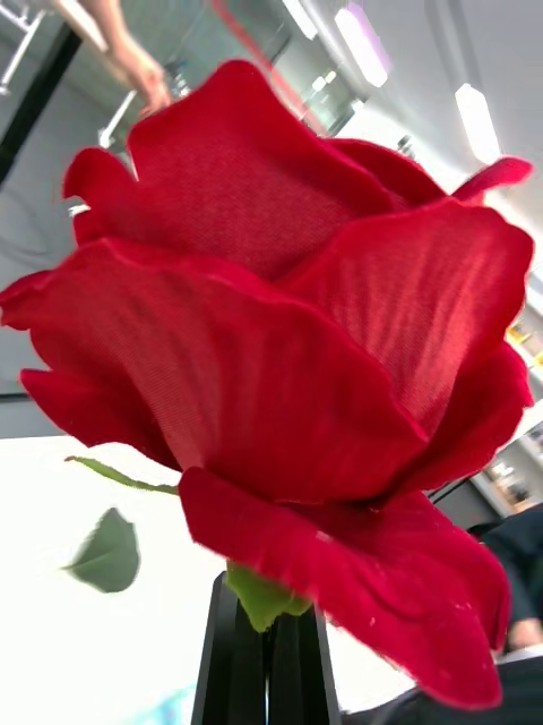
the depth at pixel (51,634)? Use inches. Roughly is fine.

around 15 inches

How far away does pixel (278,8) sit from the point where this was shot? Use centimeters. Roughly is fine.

around 493 centimeters

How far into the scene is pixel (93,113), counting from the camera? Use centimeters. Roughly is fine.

around 436 centimeters

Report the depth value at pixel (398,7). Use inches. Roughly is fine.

around 141 inches

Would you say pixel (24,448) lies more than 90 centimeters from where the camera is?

no

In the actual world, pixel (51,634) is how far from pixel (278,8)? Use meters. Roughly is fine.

around 6.21 meters

